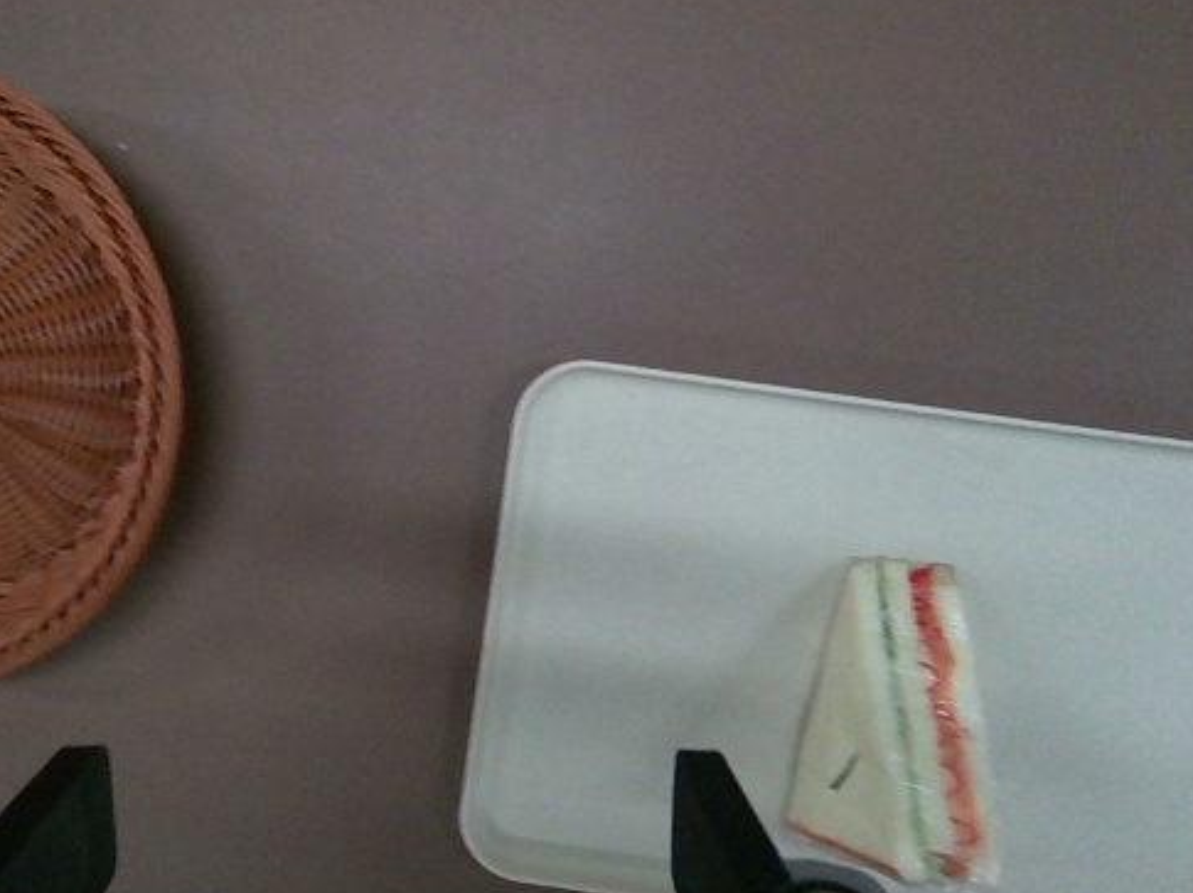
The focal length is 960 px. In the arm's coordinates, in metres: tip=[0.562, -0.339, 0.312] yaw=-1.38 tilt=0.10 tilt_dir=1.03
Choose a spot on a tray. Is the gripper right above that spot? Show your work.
Tray: pixel (665, 594)
Going straight down, the gripper lands at: (493, 501)
Error right in the picture ≈ 0.084 m
Error up in the picture ≈ -0.047 m
Picture right, in the arm's axes = (cos(yaw), sin(yaw)) = (cos(-1.38), sin(-1.38)) = (0.190, -0.982)
Picture up, in the arm's axes = (-sin(yaw), cos(yaw)) = (0.982, 0.190)
Move = error right · picture right + error up · picture up = 0.084 · (0.190, -0.982) + (-0.047) · (0.982, 0.190) = (-0.030, -0.091) m
Target = tip + move = (0.562, -0.339) + (-0.030, -0.091) = (0.532, -0.430) m
Distance to move = √((-0.030)² + (-0.091)²) = 0.096 m
Lined up (within 0.02 m)? 0.096 ≥ 0.02, so no
